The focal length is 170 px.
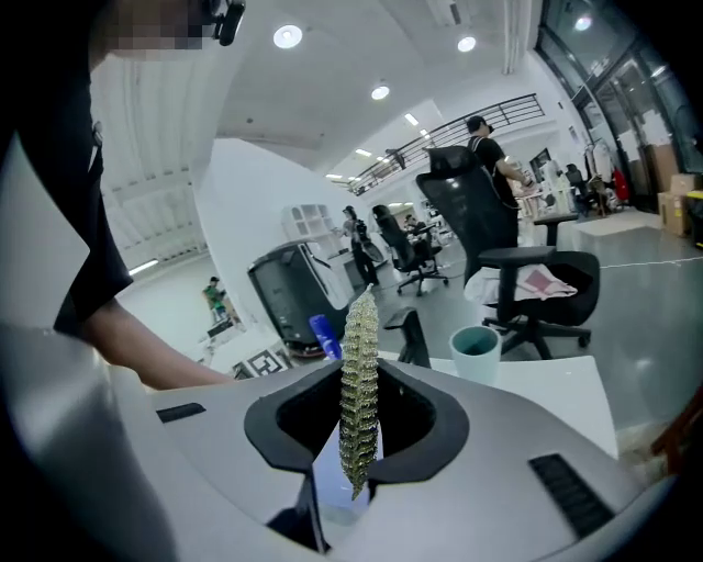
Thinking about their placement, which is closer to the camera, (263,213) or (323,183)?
(263,213)

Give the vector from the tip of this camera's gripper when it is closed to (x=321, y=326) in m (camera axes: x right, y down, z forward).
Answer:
(-0.097, 0.074, 0.329)

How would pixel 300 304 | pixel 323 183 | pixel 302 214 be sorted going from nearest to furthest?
pixel 300 304
pixel 302 214
pixel 323 183

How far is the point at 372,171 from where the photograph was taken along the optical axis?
5497mm

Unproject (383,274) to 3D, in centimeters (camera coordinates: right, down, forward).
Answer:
(47.7, -9.6, 322.8)

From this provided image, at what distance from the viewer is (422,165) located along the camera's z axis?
4.527 metres

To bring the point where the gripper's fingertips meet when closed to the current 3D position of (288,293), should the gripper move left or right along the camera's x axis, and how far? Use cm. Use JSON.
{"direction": "left", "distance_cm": 59.3}

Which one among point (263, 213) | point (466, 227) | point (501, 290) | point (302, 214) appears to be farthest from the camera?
point (302, 214)

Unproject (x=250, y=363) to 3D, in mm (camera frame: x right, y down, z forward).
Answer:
(-195, 151, 249)

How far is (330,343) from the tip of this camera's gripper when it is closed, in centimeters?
36.8

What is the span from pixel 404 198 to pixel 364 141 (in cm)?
266.8

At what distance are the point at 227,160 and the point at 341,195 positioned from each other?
256.6 cm

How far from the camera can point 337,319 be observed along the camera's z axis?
162.2cm

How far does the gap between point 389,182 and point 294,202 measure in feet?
12.345

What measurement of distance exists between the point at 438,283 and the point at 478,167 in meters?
1.456

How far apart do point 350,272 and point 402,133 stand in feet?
17.264

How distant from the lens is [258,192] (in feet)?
7.528

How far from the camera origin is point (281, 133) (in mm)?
3821

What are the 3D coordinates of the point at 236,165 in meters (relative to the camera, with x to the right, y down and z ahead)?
(-2.007, -1.877, 2.021)

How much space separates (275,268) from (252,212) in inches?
61.24

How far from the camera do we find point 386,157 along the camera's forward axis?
5.051 m

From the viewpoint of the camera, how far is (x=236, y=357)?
2.516ft

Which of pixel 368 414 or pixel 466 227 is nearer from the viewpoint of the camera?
pixel 368 414

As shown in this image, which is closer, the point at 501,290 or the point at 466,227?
the point at 501,290

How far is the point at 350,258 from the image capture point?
3062 millimetres

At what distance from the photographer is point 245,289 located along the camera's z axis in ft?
4.863

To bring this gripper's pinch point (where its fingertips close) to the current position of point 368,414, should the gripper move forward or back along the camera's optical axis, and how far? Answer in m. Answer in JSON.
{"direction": "back", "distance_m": 0.033}
